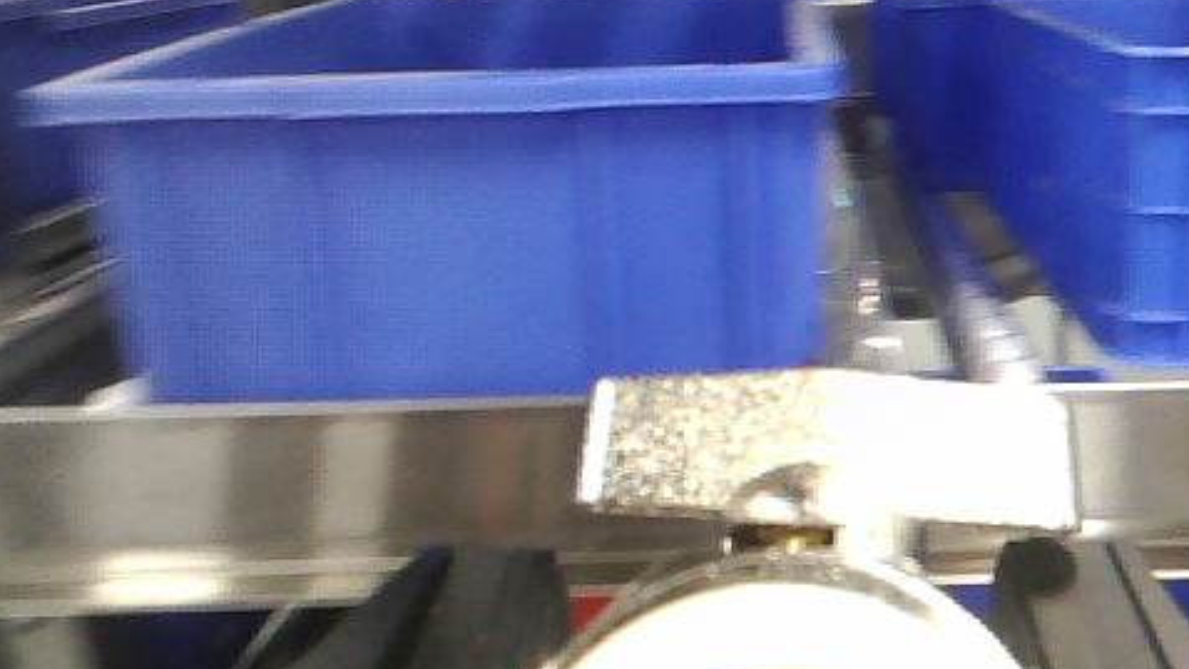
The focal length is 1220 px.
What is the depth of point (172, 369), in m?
0.580
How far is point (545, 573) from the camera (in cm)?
12.3
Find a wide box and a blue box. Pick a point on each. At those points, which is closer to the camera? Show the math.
Wide box: at (926, 16), depth: about 104.1 cm
Blue box: at (468, 190), depth: about 54.7 cm
Depths: 54.7 < 104.1
Answer: blue box
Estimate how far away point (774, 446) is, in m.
0.119
